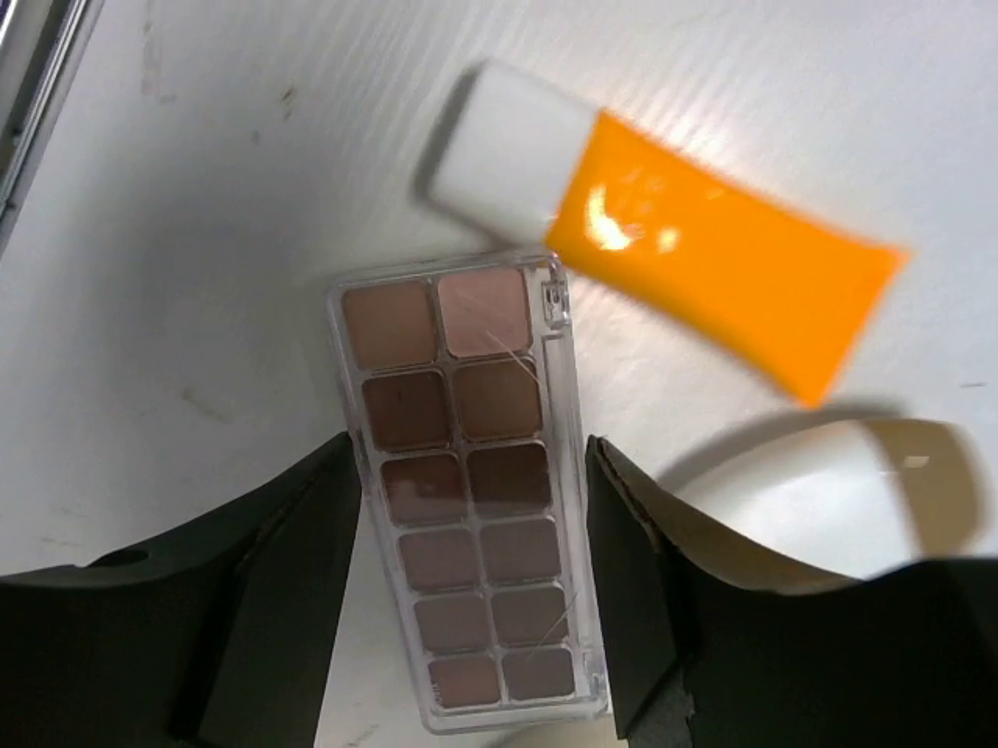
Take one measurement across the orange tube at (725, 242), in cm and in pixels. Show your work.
Real span ≈ 3.3 cm
Opposite edges: (688, 322), (749, 193)
Span in pixels = √((749 - 688)² + (322 - 193)²) = 143 px
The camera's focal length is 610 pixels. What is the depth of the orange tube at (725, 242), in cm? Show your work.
Distance = focal length × real span / span in pixels = 610 × 3.3 / 143 = 14.1 cm
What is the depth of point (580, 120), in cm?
13.3
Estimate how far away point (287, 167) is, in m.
0.145
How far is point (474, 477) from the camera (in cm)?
14.3
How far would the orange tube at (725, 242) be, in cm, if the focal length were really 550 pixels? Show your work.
Distance = focal length × real span / span in pixels = 550 × 3.3 / 143 = 12.7 cm
